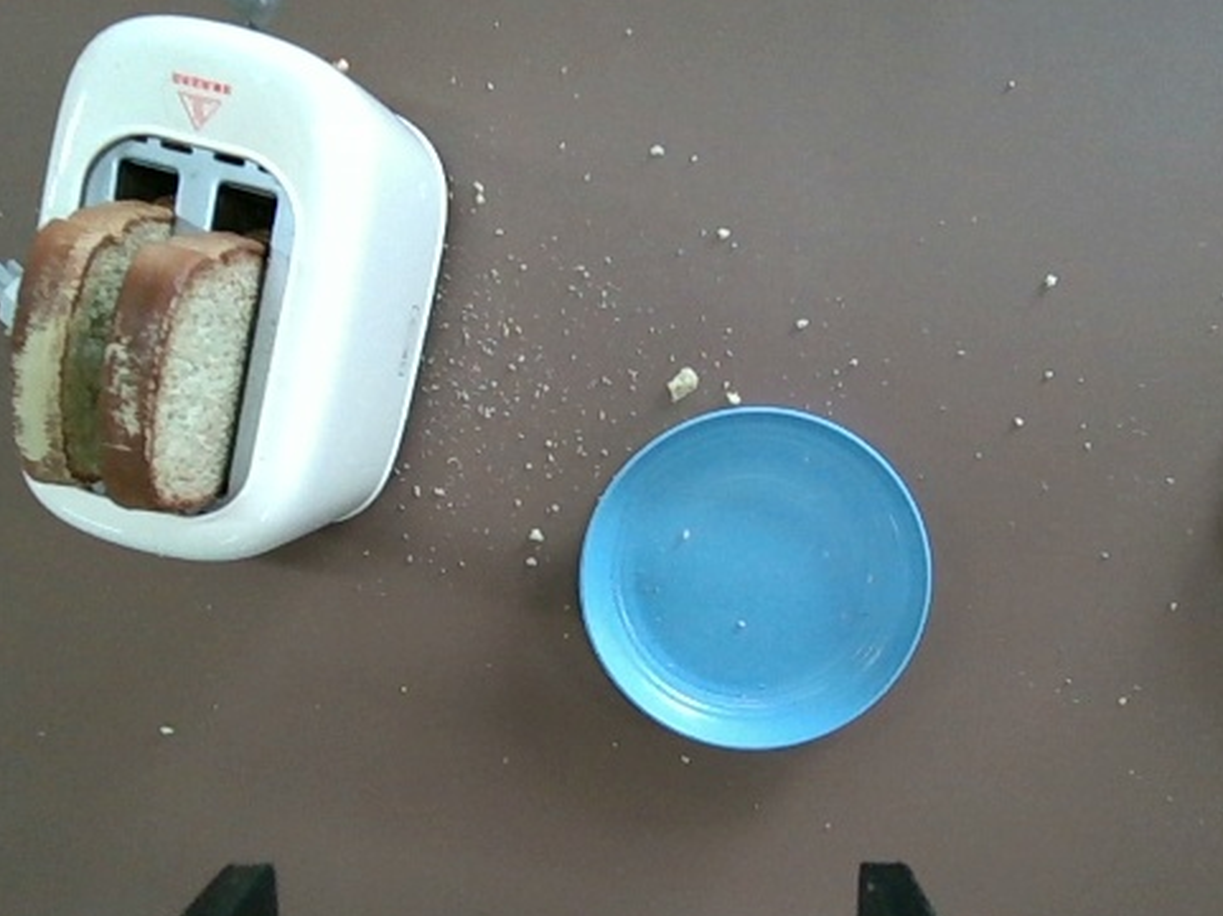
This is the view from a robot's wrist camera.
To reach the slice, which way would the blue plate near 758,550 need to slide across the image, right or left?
Left.
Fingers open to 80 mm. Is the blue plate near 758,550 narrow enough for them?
Nope.
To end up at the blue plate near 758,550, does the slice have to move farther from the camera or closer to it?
Farther.
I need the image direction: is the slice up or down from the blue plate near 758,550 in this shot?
Up.
